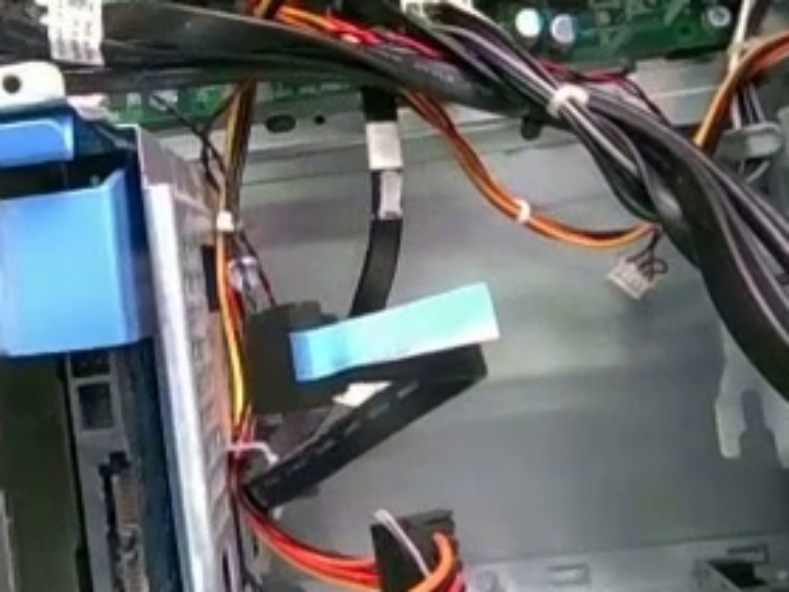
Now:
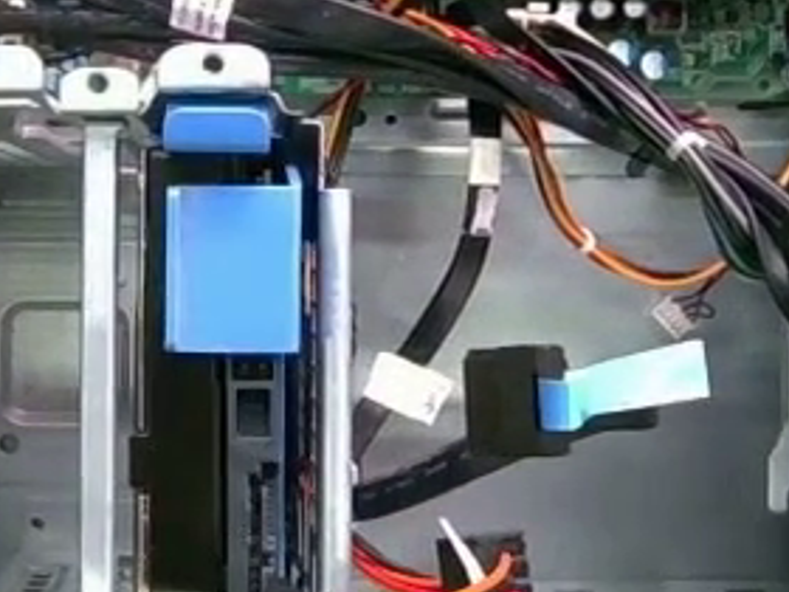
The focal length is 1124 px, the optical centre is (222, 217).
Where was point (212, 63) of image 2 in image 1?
[11, 83]
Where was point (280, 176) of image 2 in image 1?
[103, 180]
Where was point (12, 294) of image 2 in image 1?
out of view
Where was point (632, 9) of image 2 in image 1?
out of view
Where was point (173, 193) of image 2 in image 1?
out of view
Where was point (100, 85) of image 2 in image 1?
out of view
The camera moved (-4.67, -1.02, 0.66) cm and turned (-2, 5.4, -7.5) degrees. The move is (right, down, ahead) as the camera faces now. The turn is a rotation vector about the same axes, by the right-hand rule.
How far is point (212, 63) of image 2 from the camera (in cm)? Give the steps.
Same point in image 1: (11, 83)
Lens distortion: small
Corrected for the turn = (11, 83) rotated by (2, -5.4, 7.5) degrees = (-79, 6)
Shift in x = -79 − 212 = -291 px
Pixels from centre = -79 − 222 = -301 px
Depth = (focal length × move right − pixels from centre × move ahead) ÷ shift = (1124 × (-4.67) − (-301) × 0.66) ÷ (-291) = (-5249.08 − (-198.66)) ÷ (-291) = -5050.42 ÷ (-291) = 17.4 cm
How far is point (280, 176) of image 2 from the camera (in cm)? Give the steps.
Same point in image 1: (103, 180)
Lens distortion: small
Corrected for the turn = (103, 180) rotated by (2, -5.4, 7.5) degrees = (3, 117)
Shift in x = 3 − 280 = -277 px
Pixels from centre = 3 − 222 = -219 px
Depth = (focal length × move right − pixels from centre × move ahead) ÷ shift = (1124 × (-4.67) − (-219) × 0.66) ÷ (-277) = (-5249.08 − (-144.54)) ÷ (-277) = -5104.54 ÷ (-277) = 18.4 cm
